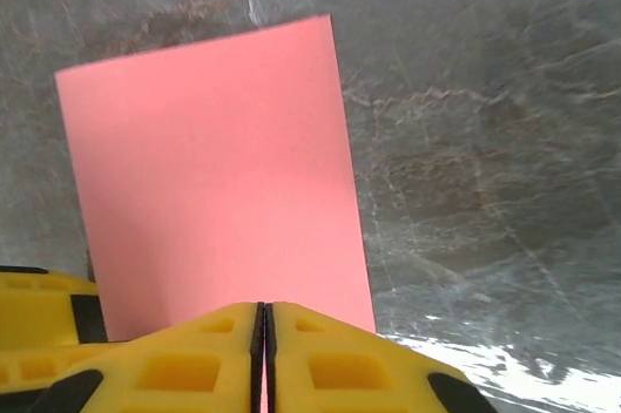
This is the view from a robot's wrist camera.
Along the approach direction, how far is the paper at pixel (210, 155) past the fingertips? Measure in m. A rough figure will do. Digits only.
0.05
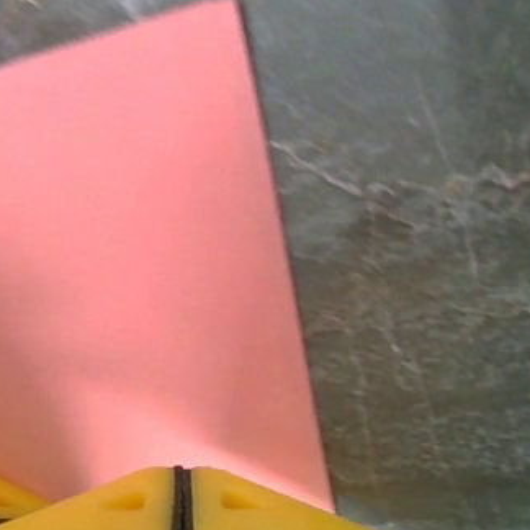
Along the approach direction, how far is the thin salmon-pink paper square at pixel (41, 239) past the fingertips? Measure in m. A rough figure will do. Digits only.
0.03
